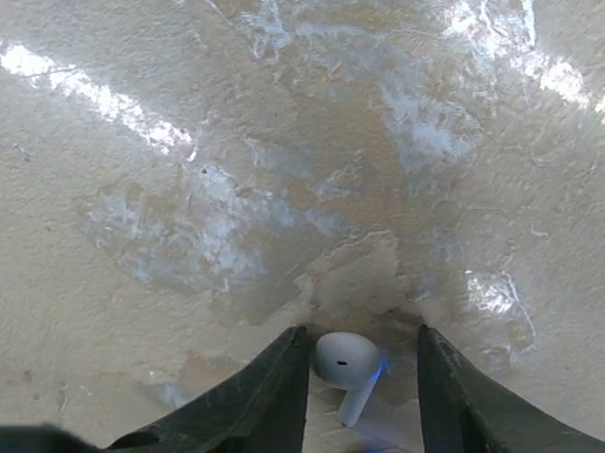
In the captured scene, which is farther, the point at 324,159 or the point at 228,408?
the point at 324,159

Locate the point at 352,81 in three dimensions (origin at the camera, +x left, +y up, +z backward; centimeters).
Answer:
(-1.2, 3.3, -12.8)

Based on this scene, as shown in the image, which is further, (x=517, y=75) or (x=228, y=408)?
(x=517, y=75)

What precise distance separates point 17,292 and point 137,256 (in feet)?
0.121

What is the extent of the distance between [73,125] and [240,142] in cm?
4.0

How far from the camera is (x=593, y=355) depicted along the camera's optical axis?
14.1 centimetres

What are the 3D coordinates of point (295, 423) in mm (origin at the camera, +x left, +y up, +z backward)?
(1, -42, -113)

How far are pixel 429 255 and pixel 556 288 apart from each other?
0.117 ft

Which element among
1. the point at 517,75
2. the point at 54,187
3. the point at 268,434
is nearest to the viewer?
the point at 268,434

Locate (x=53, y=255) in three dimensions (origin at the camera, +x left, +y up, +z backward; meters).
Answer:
(0.066, -0.008, -0.151)

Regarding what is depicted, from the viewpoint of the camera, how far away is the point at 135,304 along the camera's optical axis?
153 mm

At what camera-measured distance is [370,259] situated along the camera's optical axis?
14.1cm

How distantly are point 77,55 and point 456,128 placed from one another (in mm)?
89

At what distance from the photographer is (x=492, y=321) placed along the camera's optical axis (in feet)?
0.466

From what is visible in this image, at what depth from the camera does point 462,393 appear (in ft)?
0.296

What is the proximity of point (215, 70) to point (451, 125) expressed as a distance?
0.184 feet

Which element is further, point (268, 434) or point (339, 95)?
point (339, 95)

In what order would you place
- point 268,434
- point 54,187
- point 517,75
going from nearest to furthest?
1. point 268,434
2. point 517,75
3. point 54,187

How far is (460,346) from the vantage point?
14.5cm

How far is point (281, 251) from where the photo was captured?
143mm

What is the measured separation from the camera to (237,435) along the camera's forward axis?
0.243 feet

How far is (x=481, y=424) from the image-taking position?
0.246ft

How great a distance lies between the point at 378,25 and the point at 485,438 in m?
0.092
